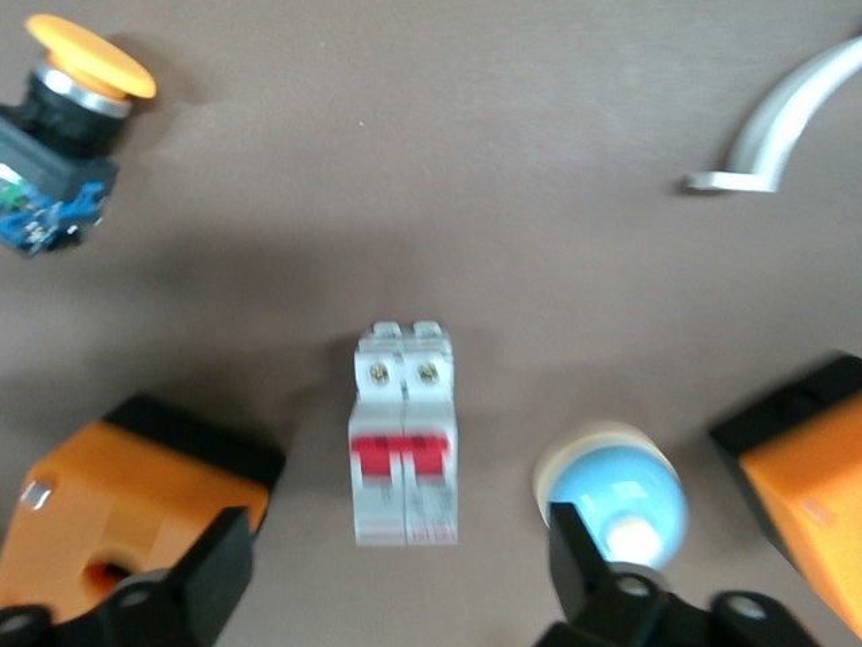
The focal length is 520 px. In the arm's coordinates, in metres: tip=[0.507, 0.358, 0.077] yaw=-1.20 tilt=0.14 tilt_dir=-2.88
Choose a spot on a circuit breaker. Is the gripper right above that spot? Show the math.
Circuit breaker: pixel (404, 436)
Where the gripper would land: (402, 492)
Error right in the picture ≈ 0.002 m
Error up in the picture ≈ 0.021 m
Picture right, in the arm's axes = (cos(yaw), sin(yaw)) = (cos(-1.20), sin(-1.20)) = (0.362, -0.932)
Picture up, in the arm's axes = (-sin(yaw), cos(yaw)) = (0.932, 0.362)
Move = error right × picture right + error up × picture up = 0.002 × (0.362, -0.932) + 0.021 × (0.932, 0.362) = (0.020, 0.006) m
Goal = tip + move = (0.507, 0.358) + (0.020, 0.006) = (0.527, 0.364) m
Length of the move = √(0.020² + 0.006²) = 0.021 m
Lined up (within 0.02 m)? 0.021 ≥ 0.02, so no
